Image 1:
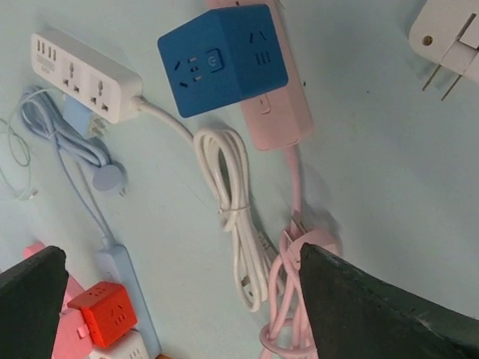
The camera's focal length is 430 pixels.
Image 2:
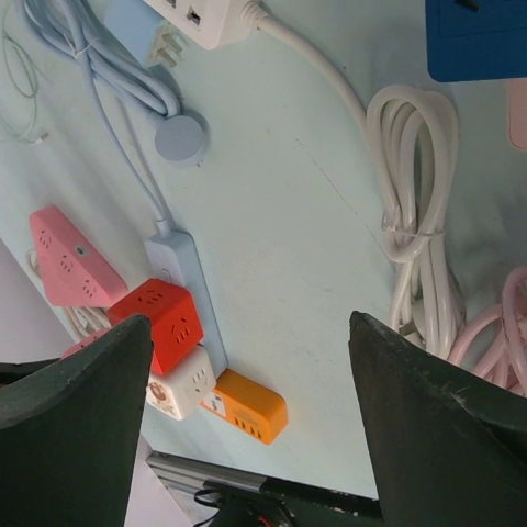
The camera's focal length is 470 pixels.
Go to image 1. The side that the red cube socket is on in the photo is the left.
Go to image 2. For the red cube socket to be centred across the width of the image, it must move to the right.
